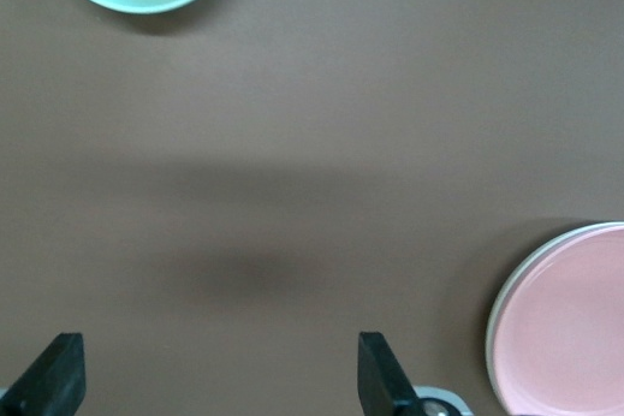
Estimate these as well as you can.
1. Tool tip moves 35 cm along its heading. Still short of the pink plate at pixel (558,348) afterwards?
nope
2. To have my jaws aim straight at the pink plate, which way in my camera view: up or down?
down
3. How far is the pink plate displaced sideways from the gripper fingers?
right: 27.2 cm
